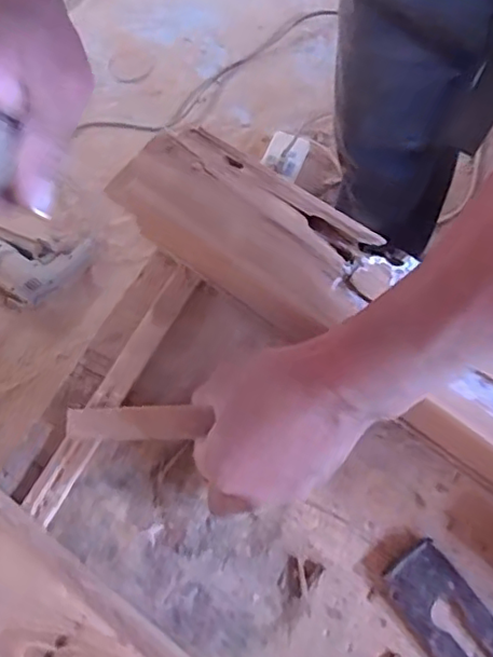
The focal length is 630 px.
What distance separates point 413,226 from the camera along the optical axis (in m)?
0.974

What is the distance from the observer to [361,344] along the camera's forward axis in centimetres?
32.9

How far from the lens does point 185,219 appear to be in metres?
0.419

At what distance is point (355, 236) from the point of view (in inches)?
16.67

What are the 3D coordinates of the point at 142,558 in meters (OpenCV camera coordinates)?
(-0.071, 0.154, 0.439)

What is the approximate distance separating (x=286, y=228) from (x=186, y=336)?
11.8cm

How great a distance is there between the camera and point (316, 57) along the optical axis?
4.584 feet

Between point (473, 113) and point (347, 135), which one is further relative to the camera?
point (347, 135)

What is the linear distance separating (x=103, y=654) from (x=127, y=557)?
3.84 inches

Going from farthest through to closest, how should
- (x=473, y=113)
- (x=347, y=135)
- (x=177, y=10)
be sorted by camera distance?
(x=177, y=10)
(x=347, y=135)
(x=473, y=113)

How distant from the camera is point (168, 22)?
1395mm

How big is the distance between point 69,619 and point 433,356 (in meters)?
0.237

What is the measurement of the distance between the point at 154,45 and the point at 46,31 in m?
1.211

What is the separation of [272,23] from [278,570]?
1.329 meters

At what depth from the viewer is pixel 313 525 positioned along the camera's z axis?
0.437 m

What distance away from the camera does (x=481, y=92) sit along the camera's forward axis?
555 mm

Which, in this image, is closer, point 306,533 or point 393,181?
point 306,533

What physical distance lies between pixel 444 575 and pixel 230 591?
13.6cm

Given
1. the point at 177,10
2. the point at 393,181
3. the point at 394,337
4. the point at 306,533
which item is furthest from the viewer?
the point at 177,10

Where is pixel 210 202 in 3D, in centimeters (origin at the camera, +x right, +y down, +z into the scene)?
(-2.4, -8.6, 41.9)

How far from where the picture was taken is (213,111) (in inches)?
52.70

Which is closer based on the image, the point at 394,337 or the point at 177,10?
the point at 394,337

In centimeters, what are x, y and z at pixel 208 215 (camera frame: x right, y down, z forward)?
(-2.6, -7.7, 41.9)
